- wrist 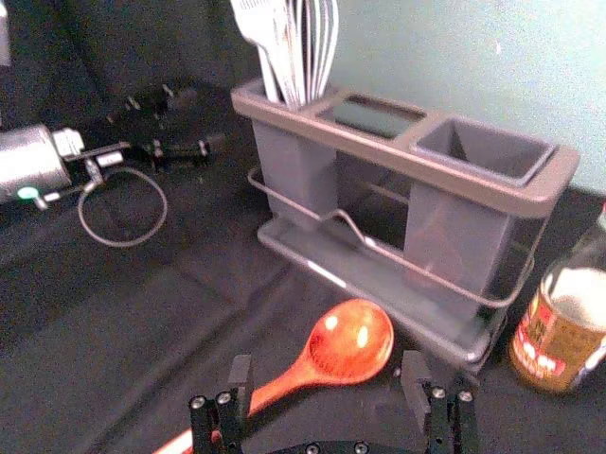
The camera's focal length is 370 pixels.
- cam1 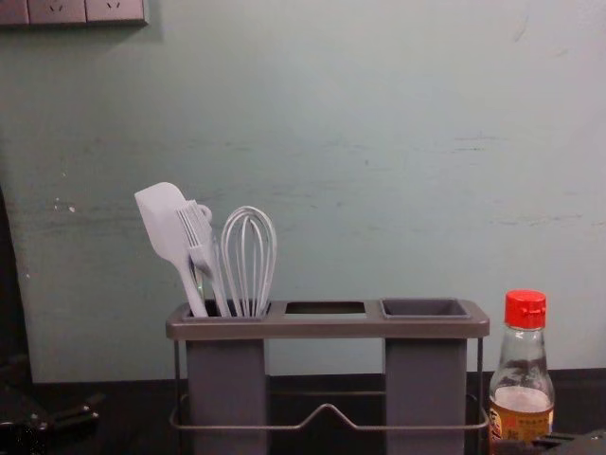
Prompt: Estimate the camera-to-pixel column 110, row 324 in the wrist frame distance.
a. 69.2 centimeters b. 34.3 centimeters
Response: b.

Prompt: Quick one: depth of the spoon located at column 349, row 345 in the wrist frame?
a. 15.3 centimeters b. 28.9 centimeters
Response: b.

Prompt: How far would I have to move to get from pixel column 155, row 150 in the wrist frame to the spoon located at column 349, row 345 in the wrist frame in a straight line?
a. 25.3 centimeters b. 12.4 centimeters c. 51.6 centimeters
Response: a.

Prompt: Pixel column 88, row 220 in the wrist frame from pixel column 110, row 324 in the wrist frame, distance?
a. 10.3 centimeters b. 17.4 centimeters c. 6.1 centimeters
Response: b.

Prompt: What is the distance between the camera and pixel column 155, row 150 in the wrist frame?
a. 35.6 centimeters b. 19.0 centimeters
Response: a.

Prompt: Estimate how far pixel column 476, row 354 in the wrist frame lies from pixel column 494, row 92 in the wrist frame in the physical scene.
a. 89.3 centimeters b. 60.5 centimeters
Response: b.

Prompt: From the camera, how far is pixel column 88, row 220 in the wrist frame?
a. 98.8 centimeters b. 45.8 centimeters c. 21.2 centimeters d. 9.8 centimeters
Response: b.

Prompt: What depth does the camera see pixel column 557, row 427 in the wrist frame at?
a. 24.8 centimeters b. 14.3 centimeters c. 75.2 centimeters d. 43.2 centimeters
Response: a.

